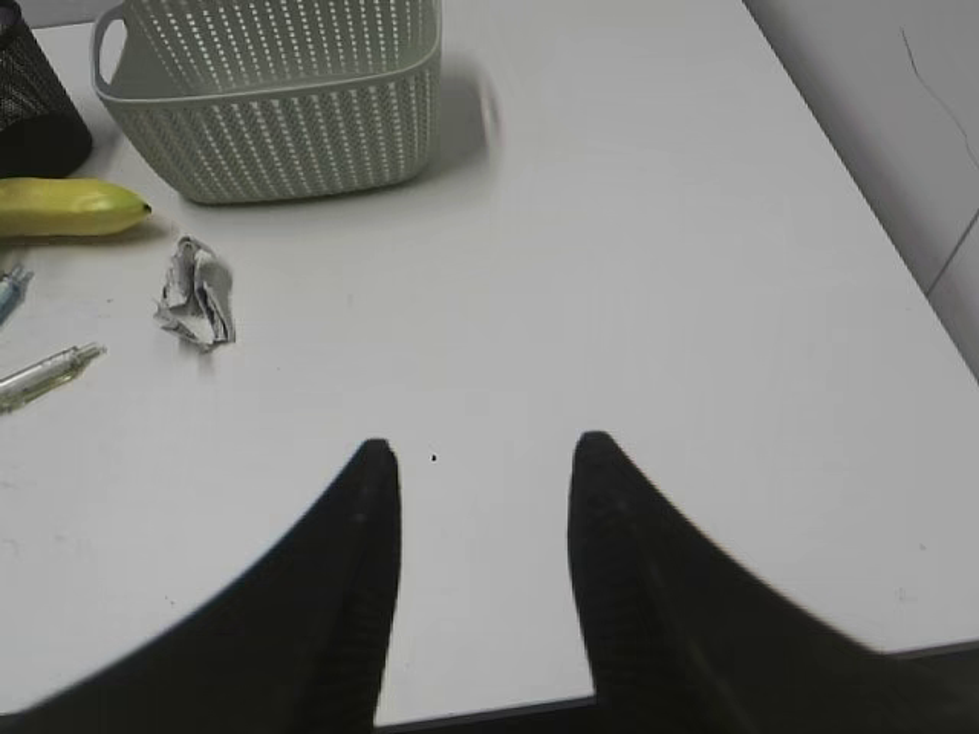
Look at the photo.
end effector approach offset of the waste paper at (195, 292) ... 309 millimetres
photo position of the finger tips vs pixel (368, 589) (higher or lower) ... higher
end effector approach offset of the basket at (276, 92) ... 338 millimetres
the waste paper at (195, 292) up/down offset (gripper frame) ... down by 81 millimetres
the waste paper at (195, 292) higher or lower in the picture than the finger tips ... higher
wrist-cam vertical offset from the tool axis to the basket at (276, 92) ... up by 25 millimetres
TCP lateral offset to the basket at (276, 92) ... left by 109 millimetres
